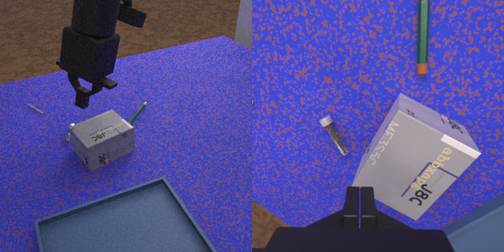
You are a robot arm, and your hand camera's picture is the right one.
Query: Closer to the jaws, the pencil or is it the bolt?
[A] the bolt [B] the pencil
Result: [A]
